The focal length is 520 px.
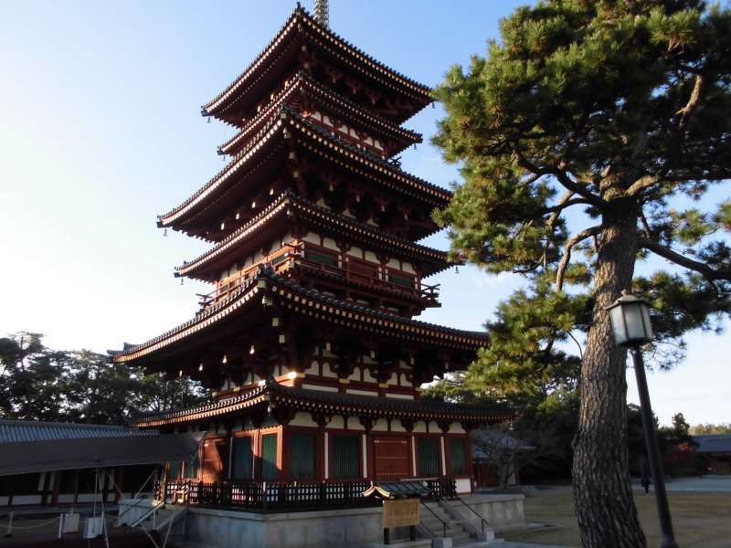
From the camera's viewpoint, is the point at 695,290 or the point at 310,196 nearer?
the point at 695,290

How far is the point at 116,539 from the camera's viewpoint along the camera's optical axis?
1552 cm

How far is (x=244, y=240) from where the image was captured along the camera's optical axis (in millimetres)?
19375

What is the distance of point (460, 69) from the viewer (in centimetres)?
1027

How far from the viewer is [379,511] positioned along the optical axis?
15.5 m

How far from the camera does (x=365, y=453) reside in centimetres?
1694

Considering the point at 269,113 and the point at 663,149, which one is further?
the point at 269,113

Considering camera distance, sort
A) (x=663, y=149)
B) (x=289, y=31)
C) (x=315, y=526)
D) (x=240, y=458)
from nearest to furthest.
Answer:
(x=663, y=149) < (x=315, y=526) < (x=240, y=458) < (x=289, y=31)

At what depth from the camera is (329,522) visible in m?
14.5

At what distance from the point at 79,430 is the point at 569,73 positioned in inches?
1524

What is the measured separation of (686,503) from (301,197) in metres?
24.9

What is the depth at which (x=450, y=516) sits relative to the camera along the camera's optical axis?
55.8 ft

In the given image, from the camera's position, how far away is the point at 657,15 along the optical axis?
354 inches

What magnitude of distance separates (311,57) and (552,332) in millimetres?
16321

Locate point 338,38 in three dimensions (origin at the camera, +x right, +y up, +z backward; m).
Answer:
(-1.14, 9.95, -21.97)

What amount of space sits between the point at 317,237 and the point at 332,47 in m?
8.89

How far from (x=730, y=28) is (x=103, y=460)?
56.9 feet

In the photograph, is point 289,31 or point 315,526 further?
point 289,31

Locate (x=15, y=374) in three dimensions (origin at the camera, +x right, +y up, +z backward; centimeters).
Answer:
(-3104, -886, -4600)

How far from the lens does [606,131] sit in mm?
10664

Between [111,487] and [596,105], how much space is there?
38.1 metres

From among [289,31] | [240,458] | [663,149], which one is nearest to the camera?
[663,149]

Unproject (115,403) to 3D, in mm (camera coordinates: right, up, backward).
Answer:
(-23174, -11990, -48156)
